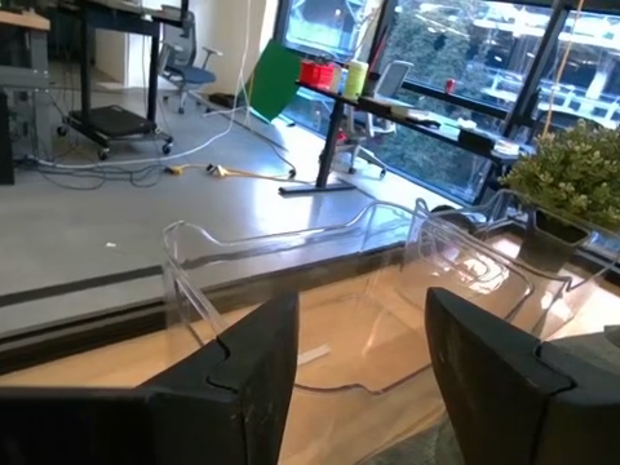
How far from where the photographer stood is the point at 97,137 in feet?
9.294

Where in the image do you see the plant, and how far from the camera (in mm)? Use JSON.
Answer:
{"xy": [592, 181], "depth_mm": 567}

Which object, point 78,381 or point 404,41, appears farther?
point 404,41

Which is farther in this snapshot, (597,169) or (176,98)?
(176,98)

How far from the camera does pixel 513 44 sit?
3.326m

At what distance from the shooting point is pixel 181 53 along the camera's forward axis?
4562 mm

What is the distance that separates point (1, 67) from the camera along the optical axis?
2346 millimetres

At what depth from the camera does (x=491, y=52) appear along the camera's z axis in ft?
11.197

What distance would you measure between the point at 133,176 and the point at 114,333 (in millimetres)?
2629

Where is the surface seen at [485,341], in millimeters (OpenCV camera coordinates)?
(31, 19, 73)

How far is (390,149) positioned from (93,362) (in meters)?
3.667

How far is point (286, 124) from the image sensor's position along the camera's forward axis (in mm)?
4707

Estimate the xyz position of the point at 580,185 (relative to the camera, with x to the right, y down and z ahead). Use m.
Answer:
(0.380, -0.066, 0.578)

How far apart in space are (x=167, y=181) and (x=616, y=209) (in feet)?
8.565

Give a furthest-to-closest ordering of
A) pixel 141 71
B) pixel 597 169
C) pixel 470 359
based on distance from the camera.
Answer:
pixel 141 71, pixel 597 169, pixel 470 359

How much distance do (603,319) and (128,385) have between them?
1.840ft

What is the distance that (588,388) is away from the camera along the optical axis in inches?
2.25

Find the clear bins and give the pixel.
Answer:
(286, 279)

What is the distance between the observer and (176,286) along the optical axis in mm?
253
